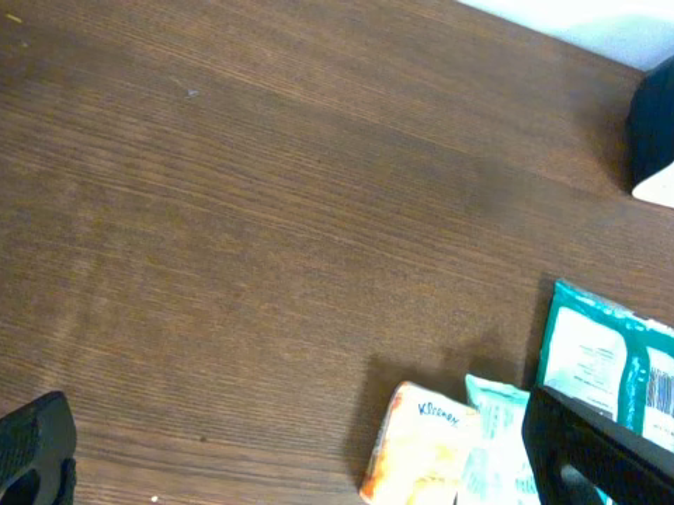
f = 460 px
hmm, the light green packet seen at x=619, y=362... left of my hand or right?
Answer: Right.
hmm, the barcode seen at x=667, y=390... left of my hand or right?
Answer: Right.
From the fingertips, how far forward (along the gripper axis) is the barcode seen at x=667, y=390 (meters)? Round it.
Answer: 0.19 m.
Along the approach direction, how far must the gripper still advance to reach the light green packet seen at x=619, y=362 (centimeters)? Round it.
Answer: 20 cm.
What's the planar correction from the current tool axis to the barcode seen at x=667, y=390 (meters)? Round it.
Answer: Right 0.28 m, then down 0.17 m.
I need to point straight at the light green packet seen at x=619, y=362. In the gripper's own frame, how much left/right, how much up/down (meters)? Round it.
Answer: Right 0.24 m, then down 0.15 m.
